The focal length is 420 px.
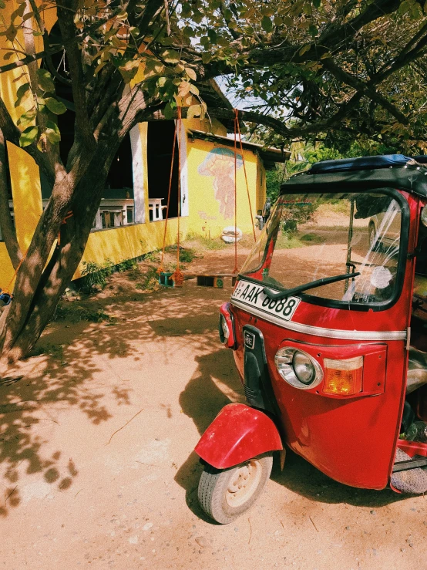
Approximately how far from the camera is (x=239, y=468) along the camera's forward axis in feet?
8.05

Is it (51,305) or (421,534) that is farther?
(51,305)

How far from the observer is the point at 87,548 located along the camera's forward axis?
2.34 metres

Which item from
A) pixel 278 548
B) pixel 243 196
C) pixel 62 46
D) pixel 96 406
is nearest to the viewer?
pixel 278 548

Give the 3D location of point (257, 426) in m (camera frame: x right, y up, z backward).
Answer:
(0.26, -0.83, -2.43)

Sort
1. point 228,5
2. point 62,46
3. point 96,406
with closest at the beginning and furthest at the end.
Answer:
point 62,46
point 96,406
point 228,5

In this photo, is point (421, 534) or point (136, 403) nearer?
point (421, 534)

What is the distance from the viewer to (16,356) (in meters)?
4.65

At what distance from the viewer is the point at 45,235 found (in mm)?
4289

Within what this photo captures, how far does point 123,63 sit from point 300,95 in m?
6.36

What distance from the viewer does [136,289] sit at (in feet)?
27.3

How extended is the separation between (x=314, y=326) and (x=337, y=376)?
27 cm

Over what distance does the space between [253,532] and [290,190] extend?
214 cm

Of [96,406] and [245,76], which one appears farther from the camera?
[245,76]

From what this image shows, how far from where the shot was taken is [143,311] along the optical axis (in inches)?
272

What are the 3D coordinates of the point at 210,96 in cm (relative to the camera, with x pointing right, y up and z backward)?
(-7, 510, -1127)

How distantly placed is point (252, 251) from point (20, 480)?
90.3 inches

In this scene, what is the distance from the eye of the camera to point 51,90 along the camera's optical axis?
262 cm

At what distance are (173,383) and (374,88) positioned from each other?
4993 mm

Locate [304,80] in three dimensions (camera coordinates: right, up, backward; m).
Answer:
(1.70, 3.79, -7.72)

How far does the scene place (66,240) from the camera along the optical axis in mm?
4629

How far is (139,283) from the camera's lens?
866 centimetres

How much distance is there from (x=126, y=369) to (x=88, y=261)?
397 centimetres
